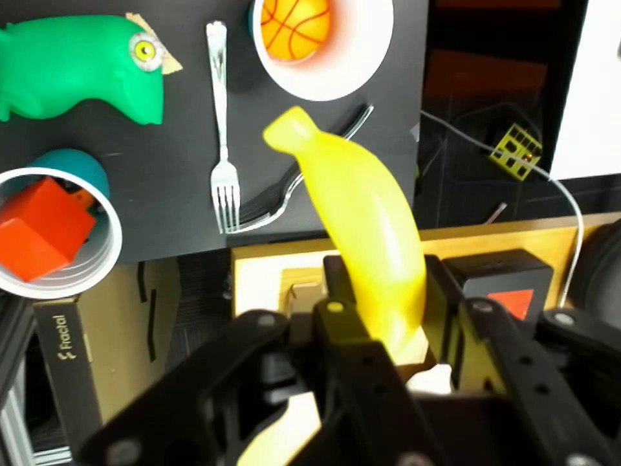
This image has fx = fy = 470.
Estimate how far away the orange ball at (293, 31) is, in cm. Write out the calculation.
True size ≈ 5.7 cm
Edge pixels: (260, 31), (330, 31)
Size in pixels = 330 - 260 = 70 px
Depth = focal length × true size / size in pixels = 470 × 5.7 / 70 = 38.3 cm
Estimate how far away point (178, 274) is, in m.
1.307
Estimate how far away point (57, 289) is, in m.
0.342
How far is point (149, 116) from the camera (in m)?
0.368
